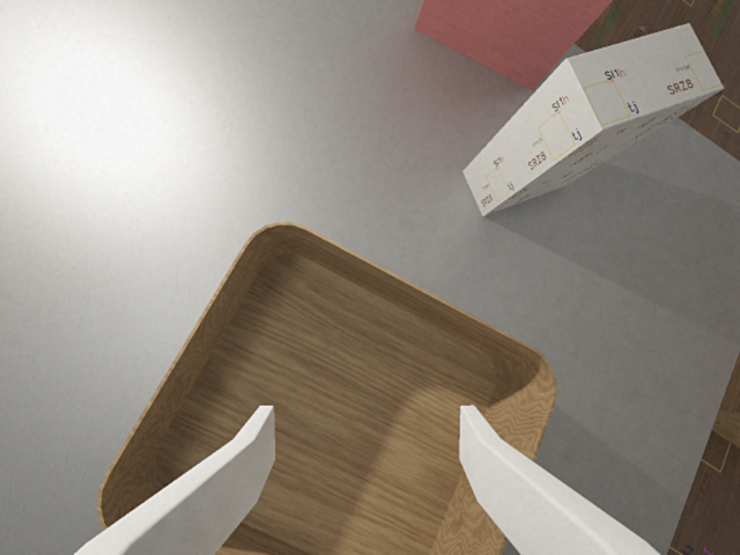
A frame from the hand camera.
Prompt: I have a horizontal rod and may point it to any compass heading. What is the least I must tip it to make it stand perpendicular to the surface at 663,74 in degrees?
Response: 90

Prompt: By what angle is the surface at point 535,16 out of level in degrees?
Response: 90

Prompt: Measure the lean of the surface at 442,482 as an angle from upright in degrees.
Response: 90

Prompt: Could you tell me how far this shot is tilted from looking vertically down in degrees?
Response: 14

